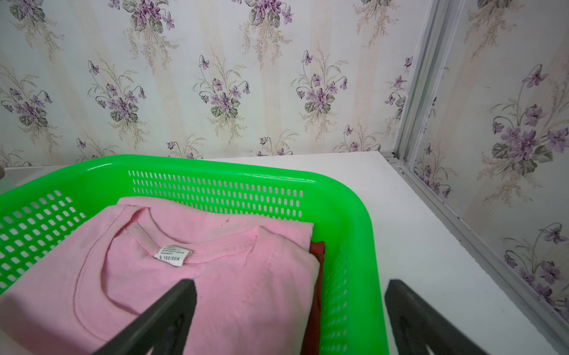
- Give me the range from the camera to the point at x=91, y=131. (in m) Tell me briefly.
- Close to 0.475 m.
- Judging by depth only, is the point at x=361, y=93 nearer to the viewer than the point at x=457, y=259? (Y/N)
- N
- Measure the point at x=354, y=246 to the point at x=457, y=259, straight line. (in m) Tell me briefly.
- Straight line: 0.185 m.
